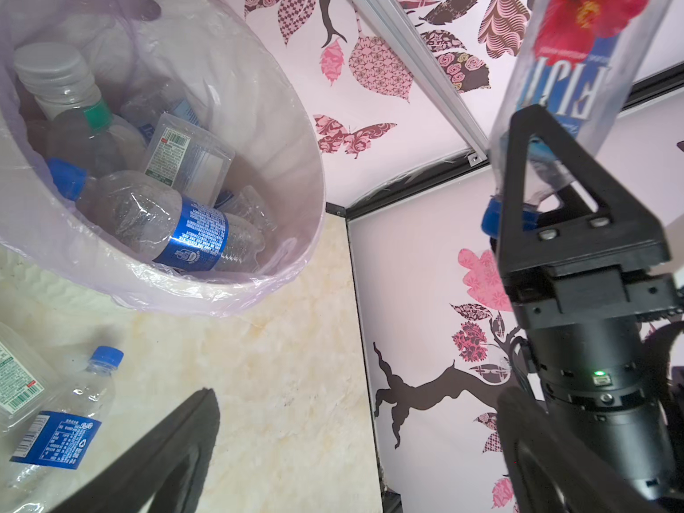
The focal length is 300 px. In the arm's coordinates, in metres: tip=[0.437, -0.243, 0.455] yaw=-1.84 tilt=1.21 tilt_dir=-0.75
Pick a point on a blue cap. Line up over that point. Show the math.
Blue cap: at (70, 176)
Going straight down, the gripper lands at: (55, 418)
Offset right in the image ≈ -0.079 m, after correcting for the viewing angle (in raw pixels, the point is right of the landing spot)
Offset up in the image ≈ 0.130 m
Image right, in the arm's axes = (cos(yaw), sin(yaw)) = (cos(-1.84), sin(-1.84)) = (-0.266, -0.964)
Image up, in the arm's axes = (-sin(yaw), cos(yaw)) = (0.964, -0.266)
Move = offset right × image right + offset up × image up = -0.079 × (-0.266, -0.964) + 0.130 × (0.964, -0.266) = (0.146, 0.042) m
New position = tip + move = (0.437, -0.243) + (0.146, 0.042) = (0.583, -0.201) m
Distance to move = √(0.146² + 0.042²) = 0.152 m
Lined up before the move (within 0.02 m)? 0.152 ≥ 0.02, so no
